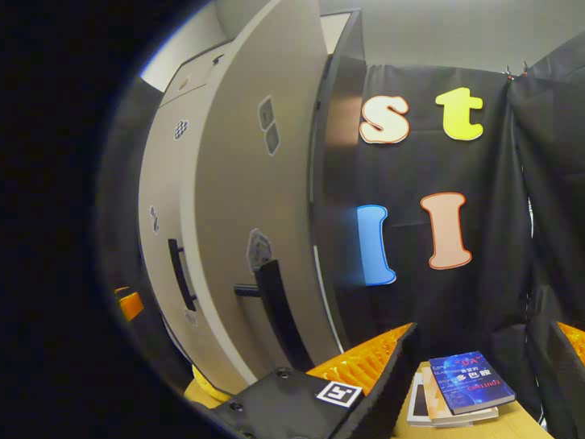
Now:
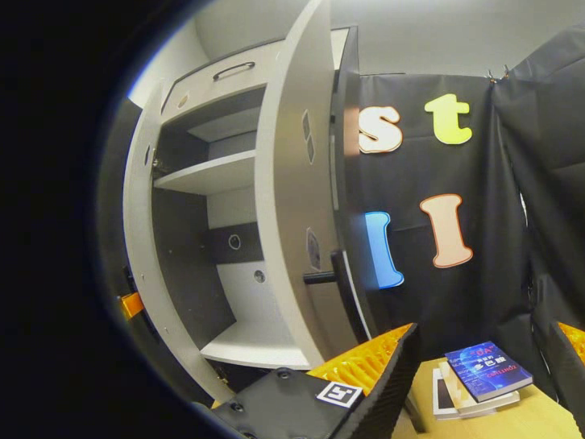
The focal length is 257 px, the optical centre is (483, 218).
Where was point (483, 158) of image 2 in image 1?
[493, 157]
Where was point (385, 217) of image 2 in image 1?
[382, 212]
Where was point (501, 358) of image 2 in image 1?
[486, 370]
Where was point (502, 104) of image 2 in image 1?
[517, 102]
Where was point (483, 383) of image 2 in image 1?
[462, 396]
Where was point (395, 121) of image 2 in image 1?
[403, 112]
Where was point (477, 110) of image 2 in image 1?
[491, 107]
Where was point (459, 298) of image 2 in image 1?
[453, 302]
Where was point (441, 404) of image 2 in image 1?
[417, 411]
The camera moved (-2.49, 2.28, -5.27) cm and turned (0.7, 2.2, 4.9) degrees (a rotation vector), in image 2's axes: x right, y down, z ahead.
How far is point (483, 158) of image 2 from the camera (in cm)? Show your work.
In image 1: (493, 157)
Lens distortion: too large to triangulate
Depth by eye ≈ 107.4 cm
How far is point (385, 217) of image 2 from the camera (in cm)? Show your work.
In image 1: (382, 212)
Lens distortion: small
With the camera's turn undone = (382, 212) rotated by (-0.7, -2.2, -4.9) degrees = (370, 224)
Shift in x = 370 − 385 = -15 px
Pixels from centre = 370 − 483 = -113 px
Depth = (focal length × move right − pixels from centre × move ahead) ÷ shift = (257 × (-2.49) − (-113) × (-5.27)) ÷ (-15) = (-639.93 − 595.51) ÷ (-15) = -1235.44 ÷ (-15) = 82.4 cm
